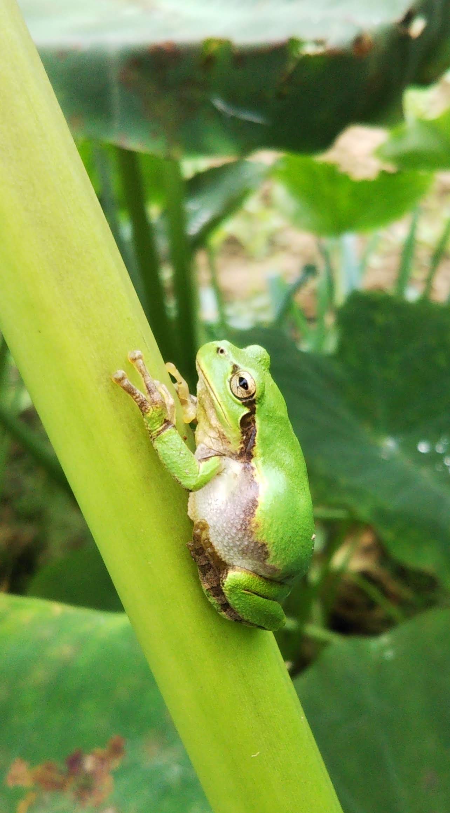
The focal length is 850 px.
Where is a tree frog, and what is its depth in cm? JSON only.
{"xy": [235, 477], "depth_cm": 9.7}
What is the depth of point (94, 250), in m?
0.066
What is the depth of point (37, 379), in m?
0.067
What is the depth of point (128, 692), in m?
0.101
